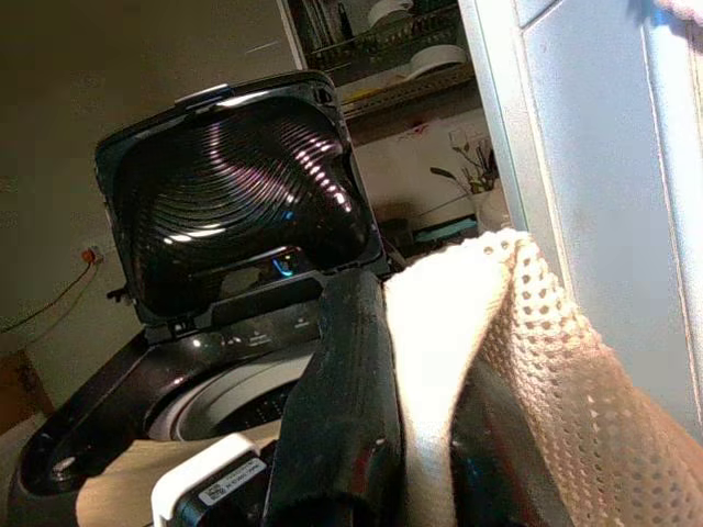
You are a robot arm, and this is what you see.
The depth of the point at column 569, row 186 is 12.1 inches.
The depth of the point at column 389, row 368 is 2.5 inches.
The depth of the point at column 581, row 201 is 11.7 inches.
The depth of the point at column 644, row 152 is 8.6 inches.
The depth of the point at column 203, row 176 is 31.5 inches.
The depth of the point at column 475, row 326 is 2.7 inches.
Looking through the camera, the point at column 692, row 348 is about 8.9 inches away.
